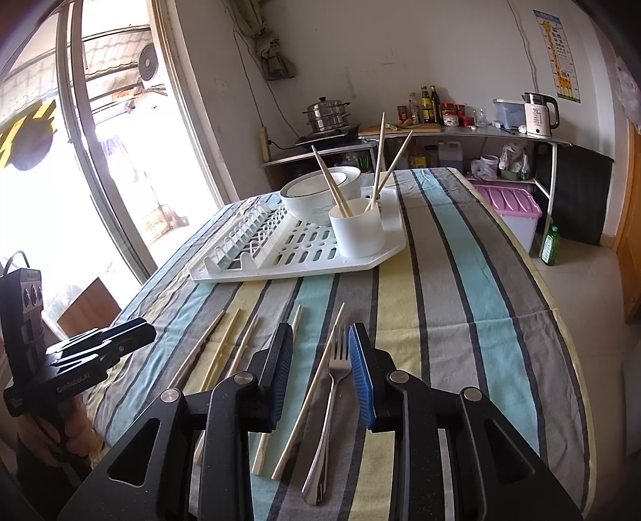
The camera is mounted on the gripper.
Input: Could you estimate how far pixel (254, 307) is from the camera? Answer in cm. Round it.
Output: roughly 32 centimetres
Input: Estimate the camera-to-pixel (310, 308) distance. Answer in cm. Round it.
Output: roughly 29 centimetres
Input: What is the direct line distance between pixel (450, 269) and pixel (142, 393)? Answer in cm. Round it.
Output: roughly 43 centimetres
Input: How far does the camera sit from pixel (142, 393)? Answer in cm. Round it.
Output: roughly 23 centimetres
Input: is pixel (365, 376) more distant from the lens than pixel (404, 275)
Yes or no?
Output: no
